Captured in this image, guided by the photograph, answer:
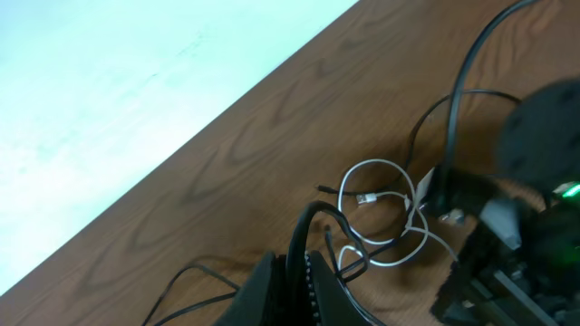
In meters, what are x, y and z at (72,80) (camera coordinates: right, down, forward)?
(-0.280, -0.106, 0.370)

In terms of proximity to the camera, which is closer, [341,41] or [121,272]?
[121,272]

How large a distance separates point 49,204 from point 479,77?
0.71 metres

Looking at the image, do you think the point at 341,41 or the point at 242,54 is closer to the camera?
the point at 242,54

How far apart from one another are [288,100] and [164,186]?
0.27 meters

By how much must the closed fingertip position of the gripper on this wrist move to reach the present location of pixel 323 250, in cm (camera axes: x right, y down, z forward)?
(4.3, 8.2, 29.5)

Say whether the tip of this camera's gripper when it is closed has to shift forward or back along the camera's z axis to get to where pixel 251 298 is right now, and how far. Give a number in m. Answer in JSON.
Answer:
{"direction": "back", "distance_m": 0.029}

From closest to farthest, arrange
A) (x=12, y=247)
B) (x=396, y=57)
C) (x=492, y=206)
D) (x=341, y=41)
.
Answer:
(x=492, y=206) < (x=12, y=247) < (x=396, y=57) < (x=341, y=41)

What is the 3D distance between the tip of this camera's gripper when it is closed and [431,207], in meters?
0.18

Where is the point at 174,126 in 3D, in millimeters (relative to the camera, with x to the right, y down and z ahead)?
(-204, -64, 510)

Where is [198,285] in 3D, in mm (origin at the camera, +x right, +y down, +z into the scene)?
(-128, 167, 399)

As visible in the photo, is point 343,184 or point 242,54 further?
point 242,54

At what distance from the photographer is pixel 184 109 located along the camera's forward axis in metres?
0.51

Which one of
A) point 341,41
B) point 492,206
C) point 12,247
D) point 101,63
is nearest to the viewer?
point 492,206

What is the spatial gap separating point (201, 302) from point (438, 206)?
0.32 metres

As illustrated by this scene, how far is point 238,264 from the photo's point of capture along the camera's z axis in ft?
1.32

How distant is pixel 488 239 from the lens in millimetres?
217

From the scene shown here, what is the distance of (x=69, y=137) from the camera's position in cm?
40.1

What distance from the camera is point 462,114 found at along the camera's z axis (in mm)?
457

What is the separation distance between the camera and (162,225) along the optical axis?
1.512 ft

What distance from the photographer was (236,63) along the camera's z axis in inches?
21.03

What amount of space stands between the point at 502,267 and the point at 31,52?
19.52 inches

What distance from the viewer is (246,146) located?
1.682ft

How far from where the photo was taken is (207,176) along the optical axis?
494 mm

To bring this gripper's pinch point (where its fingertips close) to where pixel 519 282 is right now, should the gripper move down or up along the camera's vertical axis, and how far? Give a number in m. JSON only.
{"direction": "down", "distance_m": 0.044}

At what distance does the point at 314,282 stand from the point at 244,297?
0.058ft

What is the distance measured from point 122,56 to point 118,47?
1.3cm
